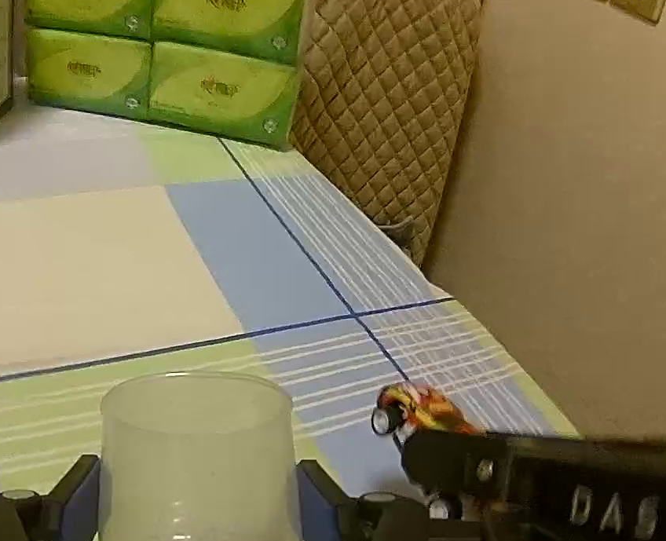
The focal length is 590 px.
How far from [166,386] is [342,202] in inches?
14.21

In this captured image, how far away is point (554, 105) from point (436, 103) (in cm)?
18.6

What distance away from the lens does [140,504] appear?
11.7 centimetres

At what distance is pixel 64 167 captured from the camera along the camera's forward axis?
1.408 feet

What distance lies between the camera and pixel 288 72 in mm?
497

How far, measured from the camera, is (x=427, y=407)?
0.204 meters

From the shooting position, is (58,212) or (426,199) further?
(426,199)

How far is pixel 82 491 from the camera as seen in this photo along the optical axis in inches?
4.39

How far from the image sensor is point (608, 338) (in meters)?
0.799

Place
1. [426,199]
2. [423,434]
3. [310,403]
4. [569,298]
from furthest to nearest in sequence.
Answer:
[426,199], [569,298], [310,403], [423,434]

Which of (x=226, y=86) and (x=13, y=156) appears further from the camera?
(x=226, y=86)

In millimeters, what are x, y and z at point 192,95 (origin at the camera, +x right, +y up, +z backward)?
(-122, 162, -510)

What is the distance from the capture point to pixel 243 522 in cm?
11.8

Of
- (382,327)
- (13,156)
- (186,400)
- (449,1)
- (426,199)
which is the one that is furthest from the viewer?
(426,199)

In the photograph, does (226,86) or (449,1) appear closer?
(226,86)

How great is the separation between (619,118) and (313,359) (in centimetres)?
65.0

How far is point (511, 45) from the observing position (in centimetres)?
86.5

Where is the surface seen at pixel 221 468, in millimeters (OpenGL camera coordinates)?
(-24, -45, -125)

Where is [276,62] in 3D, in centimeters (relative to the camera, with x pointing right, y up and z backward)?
(-4.3, 18.3, -49.2)

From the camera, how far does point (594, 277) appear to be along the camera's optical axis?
0.810 metres

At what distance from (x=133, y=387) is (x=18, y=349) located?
0.170 metres

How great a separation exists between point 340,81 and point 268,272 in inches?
17.42

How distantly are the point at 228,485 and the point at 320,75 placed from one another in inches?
25.79
